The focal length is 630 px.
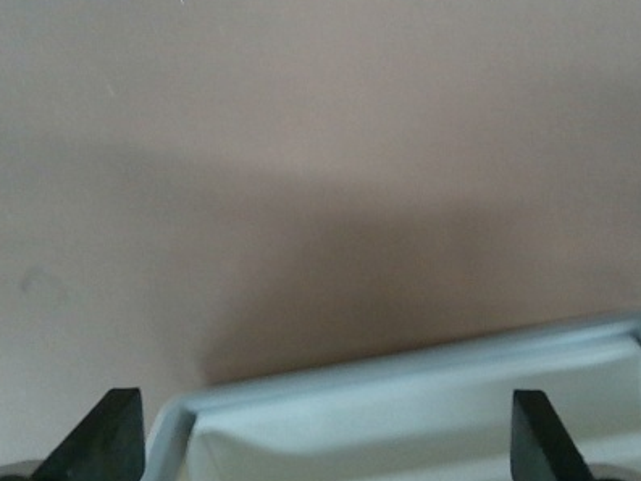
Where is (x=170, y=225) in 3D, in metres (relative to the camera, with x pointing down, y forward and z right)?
(-0.009, 0.341, -0.080)

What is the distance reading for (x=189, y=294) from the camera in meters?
0.360

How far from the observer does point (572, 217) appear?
1.045 feet

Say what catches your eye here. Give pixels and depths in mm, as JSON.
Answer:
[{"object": "drawer", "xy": [443, 418], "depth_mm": 357}]

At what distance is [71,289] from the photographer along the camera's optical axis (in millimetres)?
365

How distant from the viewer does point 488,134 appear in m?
0.302

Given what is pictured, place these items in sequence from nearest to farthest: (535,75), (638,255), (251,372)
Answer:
1. (535,75)
2. (638,255)
3. (251,372)

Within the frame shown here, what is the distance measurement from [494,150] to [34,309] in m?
0.272

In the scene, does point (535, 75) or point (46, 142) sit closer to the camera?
point (535, 75)

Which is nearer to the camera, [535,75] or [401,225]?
[535,75]

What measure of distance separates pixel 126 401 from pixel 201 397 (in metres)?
0.233

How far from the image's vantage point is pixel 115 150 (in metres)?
0.324

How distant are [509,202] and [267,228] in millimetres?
128

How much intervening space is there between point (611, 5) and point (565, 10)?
0.068ft

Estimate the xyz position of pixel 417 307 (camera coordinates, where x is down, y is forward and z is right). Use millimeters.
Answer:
(37, 351, 54)

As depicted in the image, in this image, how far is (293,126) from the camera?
31.0cm

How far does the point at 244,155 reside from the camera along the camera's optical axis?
0.319m

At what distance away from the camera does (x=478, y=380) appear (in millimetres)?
344
